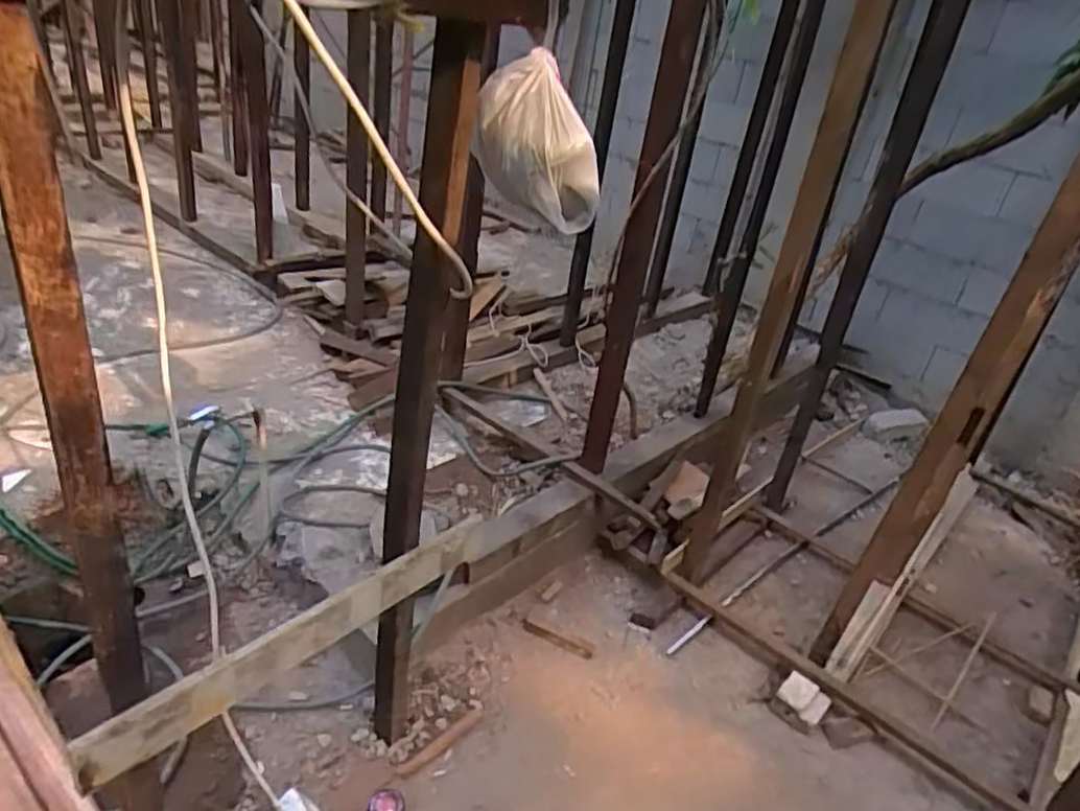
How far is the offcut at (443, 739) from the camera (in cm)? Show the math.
Endpoints: (397, 777), (482, 712)
True size ≈ 25.1 cm
Size in the image = √((482 - 397)² + (777 - 712)²) = 107 px
Focal length ≈ 740 px
Distance = focal length × true size / size in the image = 740 × 25.1 / 107 = 173.6 cm
